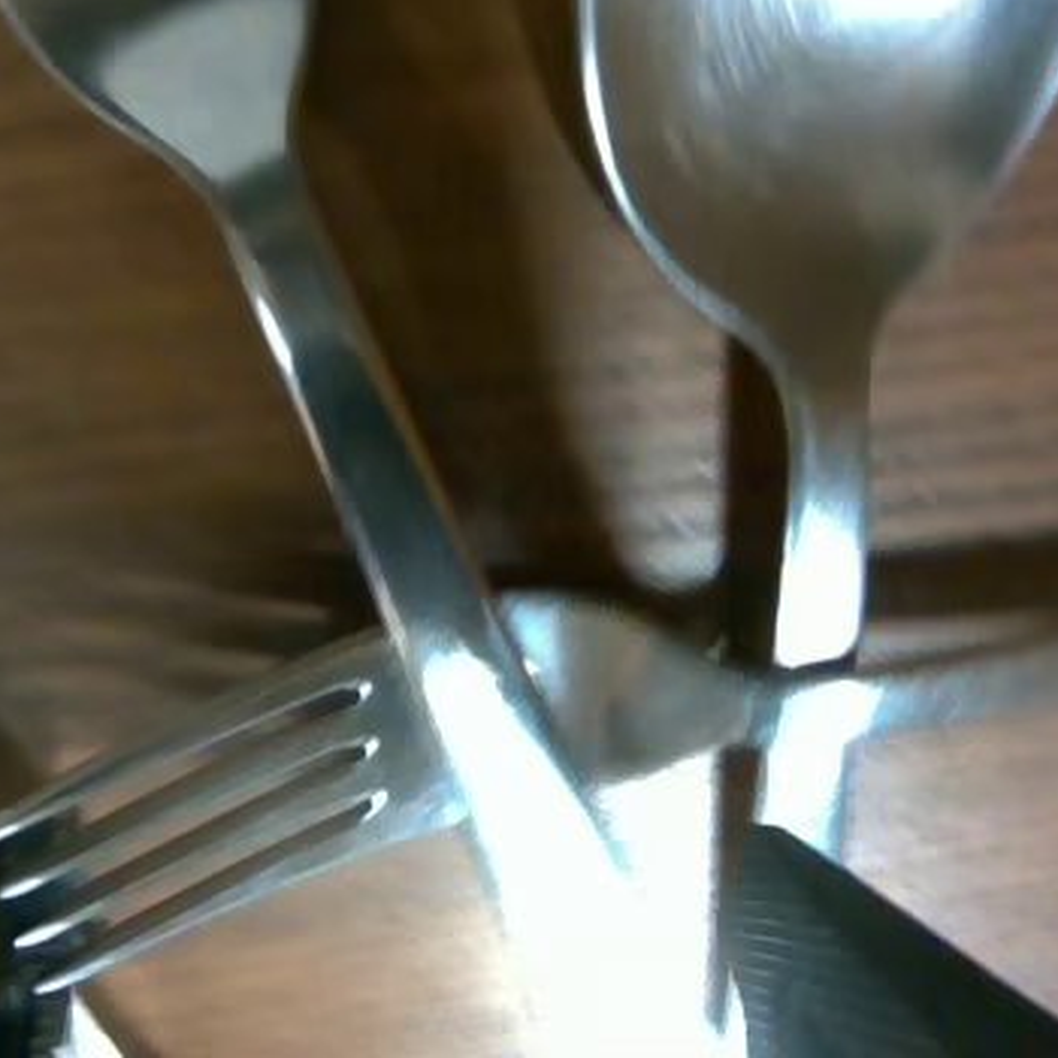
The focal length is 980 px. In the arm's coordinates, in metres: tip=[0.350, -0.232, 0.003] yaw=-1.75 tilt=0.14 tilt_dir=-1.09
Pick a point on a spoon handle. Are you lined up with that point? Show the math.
Spoon handle: at (358, 451)
Where the gripper would land: (389, 838)
Gap right in the picture ~ -0.003 m
Gap up in the picture ~ 0.040 m
Picture right, in the arm's axes = (cos(yaw), sin(yaw)) = (cos(-1.75), sin(-1.75)) = (-0.178, -0.984)
Picture up, in the arm's axes = (-sin(yaw), cos(yaw)) = (0.984, -0.178)
Move = gap right * picture right + gap up * picture up = -0.003 * (-0.178, -0.984) + 0.040 * (0.984, -0.178) = (0.040, -0.004) m
Goal = tip + move = (0.350, -0.232) + (0.040, -0.004) = (0.390, -0.236) m
Distance to move = sqrt(0.040**2 + (-0.004)**2) = 0.040 m
Lined up (within 0.02 m)? 0.040 >= 0.02, so no
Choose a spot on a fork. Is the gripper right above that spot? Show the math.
Fork: at (207, 802)
Where the gripper would land: (389, 838)
Gap right in the picture ~ -0.018 m
Gap up in the picture ~ 0.005 m
Picture right, in the arm's axes = (cos(yaw), sin(yaw)) = (cos(-1.75), sin(-1.75)) = (-0.178, -0.984)
Picture up, in the arm's axes = (-sin(yaw), cos(yaw)) = (0.984, -0.178)
Move = gap right * picture right + gap up * picture up = -0.018 * (-0.178, -0.984) + 0.005 * (0.984, -0.178) = (0.008, 0.017) m
Goal = tip + move = (0.350, -0.232) + (0.008, 0.017) = (0.358, -0.215) m
Distance to move = sqrt(0.008**2 + 0.017**2) = 0.019 m
Lined up (within 0.02 m)? 0.019 < 0.02, so yes
